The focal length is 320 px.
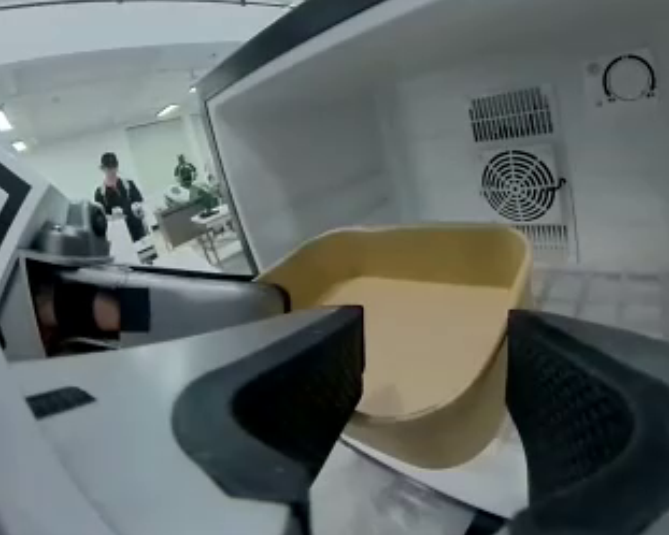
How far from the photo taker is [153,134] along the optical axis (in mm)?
4965

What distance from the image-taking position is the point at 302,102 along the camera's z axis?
0.31 m

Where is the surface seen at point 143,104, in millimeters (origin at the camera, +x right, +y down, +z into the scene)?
(-3090, -2223, 4506)

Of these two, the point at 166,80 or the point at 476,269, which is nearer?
the point at 476,269

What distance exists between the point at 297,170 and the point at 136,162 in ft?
18.74

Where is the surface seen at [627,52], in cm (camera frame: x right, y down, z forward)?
(23.0, -15.9, 14.9)

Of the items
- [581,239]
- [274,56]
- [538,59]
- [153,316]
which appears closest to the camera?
[153,316]

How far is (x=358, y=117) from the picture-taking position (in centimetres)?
36.4

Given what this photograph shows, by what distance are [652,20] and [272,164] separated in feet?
1.20

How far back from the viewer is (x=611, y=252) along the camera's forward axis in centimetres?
25.6

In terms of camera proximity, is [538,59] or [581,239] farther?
[581,239]

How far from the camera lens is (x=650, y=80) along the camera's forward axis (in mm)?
147

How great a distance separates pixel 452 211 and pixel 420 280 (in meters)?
0.24

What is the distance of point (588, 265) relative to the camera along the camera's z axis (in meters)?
0.28

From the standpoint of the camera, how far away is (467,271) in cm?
15.2

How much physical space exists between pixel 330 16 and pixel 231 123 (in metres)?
0.18

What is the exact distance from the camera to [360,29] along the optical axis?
0.12 meters

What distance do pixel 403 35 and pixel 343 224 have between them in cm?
25.9

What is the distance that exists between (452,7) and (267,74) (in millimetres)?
130

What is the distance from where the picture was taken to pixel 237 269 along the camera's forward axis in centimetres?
353.9

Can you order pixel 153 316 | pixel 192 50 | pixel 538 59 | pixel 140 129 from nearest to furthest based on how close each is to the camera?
pixel 153 316 → pixel 538 59 → pixel 192 50 → pixel 140 129

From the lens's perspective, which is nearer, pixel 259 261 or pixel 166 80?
pixel 259 261

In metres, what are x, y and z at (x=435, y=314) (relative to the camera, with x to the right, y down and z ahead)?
(0.047, 0.024, 0.156)
